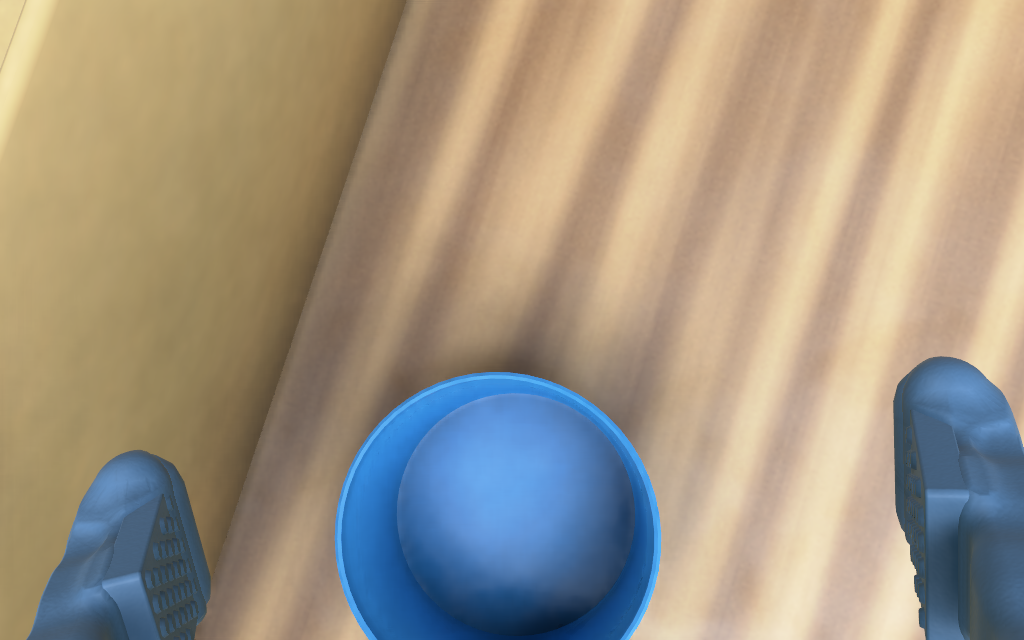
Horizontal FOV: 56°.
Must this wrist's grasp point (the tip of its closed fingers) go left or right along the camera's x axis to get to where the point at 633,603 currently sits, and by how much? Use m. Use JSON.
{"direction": "right", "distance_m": 0.029}

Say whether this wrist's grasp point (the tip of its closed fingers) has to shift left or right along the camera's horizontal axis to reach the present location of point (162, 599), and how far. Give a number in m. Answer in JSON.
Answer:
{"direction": "left", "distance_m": 0.058}

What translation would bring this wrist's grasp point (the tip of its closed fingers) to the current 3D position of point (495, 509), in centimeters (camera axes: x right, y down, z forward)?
(-1.0, 3.4, 14.8)

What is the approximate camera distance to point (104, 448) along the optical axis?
0.739 feet

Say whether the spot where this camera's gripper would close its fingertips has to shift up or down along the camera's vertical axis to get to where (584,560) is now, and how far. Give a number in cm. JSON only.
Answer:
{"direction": "down", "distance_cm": 5.0}

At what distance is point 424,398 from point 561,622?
0.099m

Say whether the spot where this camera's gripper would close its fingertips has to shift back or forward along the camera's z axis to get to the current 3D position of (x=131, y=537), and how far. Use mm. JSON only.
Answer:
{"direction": "back", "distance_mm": 25}

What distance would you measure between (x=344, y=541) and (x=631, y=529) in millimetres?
100

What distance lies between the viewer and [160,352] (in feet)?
0.781

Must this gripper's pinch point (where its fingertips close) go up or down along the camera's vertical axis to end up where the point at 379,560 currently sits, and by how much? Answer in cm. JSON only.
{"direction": "down", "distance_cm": 4.5}

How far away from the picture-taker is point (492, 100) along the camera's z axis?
13.33 inches

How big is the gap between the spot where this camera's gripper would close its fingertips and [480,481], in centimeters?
15.3

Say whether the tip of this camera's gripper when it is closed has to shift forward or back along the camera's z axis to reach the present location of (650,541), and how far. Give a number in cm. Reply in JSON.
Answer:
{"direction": "forward", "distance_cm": 9.2}

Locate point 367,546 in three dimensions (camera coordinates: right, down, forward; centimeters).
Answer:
(-4.3, 6.8, 28.8)

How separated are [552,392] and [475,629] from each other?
0.097 metres

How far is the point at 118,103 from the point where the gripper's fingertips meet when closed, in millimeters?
110

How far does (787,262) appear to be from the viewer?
0.324m

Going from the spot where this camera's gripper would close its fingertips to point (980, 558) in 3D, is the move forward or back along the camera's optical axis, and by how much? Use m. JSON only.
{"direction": "back", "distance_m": 0.056}

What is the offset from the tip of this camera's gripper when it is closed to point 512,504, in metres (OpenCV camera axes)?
(-0.004, 0.033, 0.148)

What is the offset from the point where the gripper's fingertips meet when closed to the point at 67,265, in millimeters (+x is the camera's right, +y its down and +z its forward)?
(-92, -40, 14)
